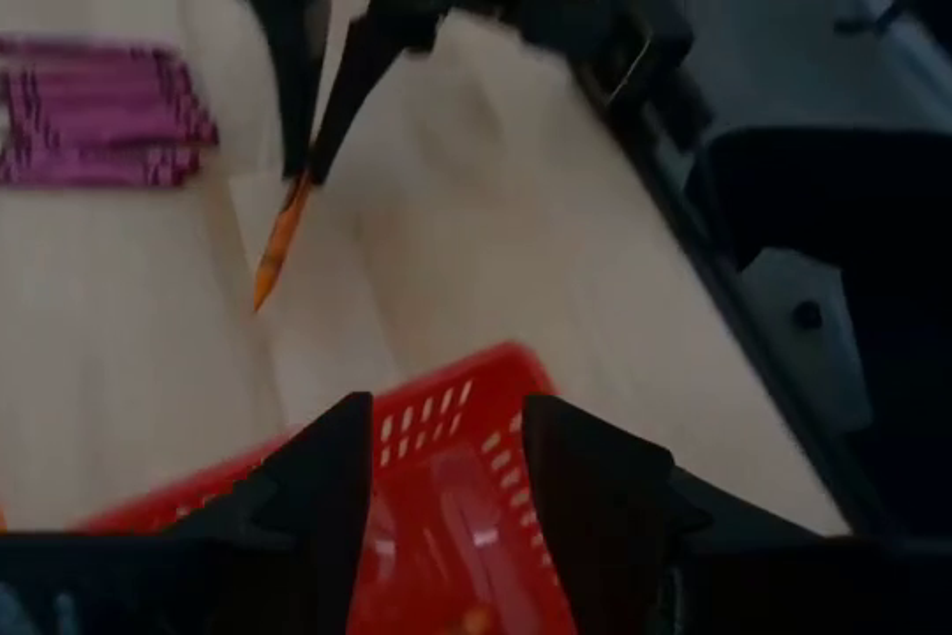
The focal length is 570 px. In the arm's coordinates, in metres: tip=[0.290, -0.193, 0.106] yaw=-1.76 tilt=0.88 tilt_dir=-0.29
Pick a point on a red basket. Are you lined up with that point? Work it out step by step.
Red basket: pixel (455, 563)
Going straight down, the gripper lands at: (399, 528)
Gap right in the picture ≈ 0.020 m
Gap up in the picture ≈ -0.010 m
Picture right, in the arm's axes = (cos(yaw), sin(yaw)) = (cos(-1.76), sin(-1.76)) = (-0.188, -0.982)
Picture up, in the arm's axes = (-sin(yaw), cos(yaw)) = (0.982, -0.188)
Move = gap right × picture right + gap up × picture up = 0.020 × (-0.188, -0.982) + (-0.010) × (0.982, -0.188) = (-0.014, -0.018) m
Goal = tip + move = (0.290, -0.193) + (-0.014, -0.018) = (0.276, -0.211) m
Length of the move = √((-0.014)² + (-0.018)²) = 0.023 m
Lined up (within 0.02 m)? 0.023 ≥ 0.02, so no
